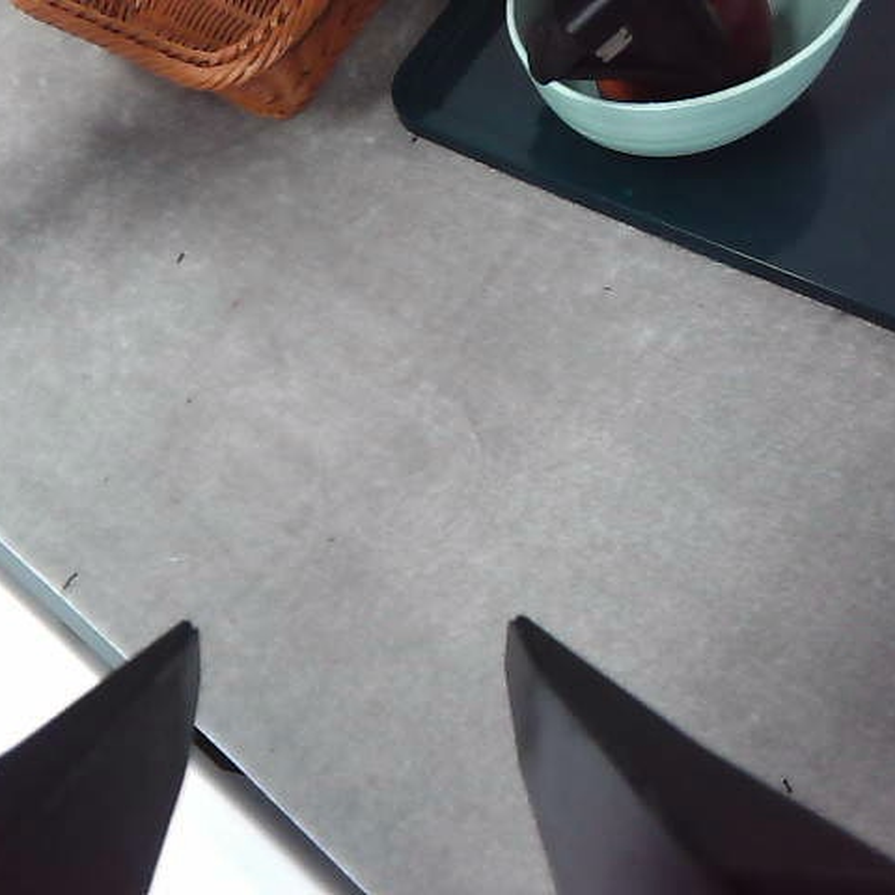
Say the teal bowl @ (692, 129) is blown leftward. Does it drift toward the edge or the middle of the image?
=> The middle
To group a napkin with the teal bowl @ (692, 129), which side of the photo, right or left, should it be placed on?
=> Right
